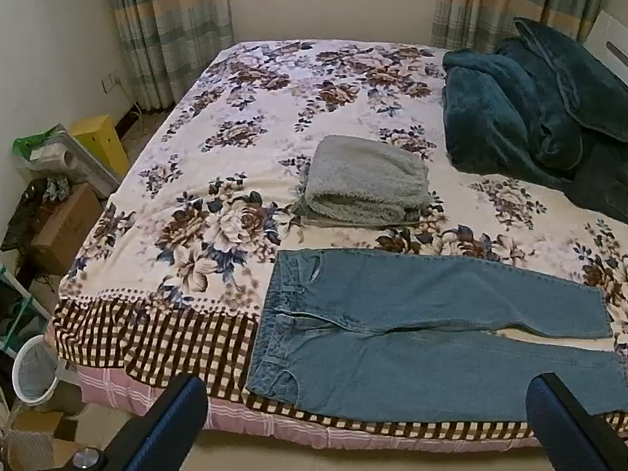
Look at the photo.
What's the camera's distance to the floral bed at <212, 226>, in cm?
Around 98.7cm.
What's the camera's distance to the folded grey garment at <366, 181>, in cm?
Around 96.9cm.
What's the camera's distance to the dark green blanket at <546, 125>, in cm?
Around 107.4cm.
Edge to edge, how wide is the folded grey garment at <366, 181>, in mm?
Around 331mm.
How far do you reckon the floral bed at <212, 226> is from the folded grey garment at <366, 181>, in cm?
Around 43.6cm.
